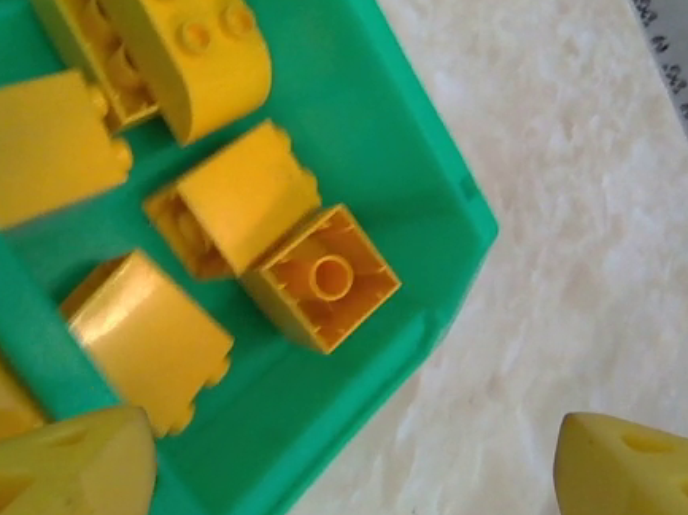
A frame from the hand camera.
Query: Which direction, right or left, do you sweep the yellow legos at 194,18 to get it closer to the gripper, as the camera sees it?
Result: right
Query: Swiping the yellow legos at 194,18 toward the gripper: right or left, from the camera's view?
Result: right
